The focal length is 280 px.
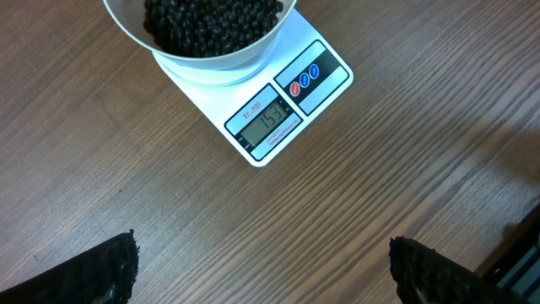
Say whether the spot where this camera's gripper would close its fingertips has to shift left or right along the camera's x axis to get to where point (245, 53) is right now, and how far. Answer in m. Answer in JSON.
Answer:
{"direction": "left", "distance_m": 0.020}

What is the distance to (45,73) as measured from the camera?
31.2cm

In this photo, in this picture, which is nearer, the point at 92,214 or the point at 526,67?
the point at 92,214

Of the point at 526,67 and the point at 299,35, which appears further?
the point at 526,67

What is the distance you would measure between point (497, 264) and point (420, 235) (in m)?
0.09

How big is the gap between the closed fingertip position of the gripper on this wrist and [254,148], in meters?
0.20

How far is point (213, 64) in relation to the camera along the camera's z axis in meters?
0.23

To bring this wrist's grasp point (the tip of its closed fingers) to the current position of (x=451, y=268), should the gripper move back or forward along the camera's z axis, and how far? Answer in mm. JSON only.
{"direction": "back", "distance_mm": 24}

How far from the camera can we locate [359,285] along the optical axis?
303 mm

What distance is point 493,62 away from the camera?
32.4cm

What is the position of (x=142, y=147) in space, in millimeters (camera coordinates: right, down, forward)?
(-146, -6, 307)

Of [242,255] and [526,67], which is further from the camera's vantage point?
[526,67]

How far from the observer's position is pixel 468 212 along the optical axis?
1.020 ft

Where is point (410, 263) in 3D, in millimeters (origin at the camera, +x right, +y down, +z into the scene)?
(45, 36, 88)

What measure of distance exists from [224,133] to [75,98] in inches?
7.12

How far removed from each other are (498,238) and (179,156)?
0.38m

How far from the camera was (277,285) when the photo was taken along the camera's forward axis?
0.987 ft

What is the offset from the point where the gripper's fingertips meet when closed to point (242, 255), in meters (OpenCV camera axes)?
(-0.031, 0.079, 0.207)

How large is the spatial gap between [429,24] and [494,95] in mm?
114

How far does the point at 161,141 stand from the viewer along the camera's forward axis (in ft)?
1.01

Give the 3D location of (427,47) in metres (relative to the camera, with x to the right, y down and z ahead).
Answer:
(0.186, -0.125, 0.323)

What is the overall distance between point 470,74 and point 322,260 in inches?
10.97

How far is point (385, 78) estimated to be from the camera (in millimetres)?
320

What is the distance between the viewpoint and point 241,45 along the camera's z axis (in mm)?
259

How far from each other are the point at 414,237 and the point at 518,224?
0.402 ft
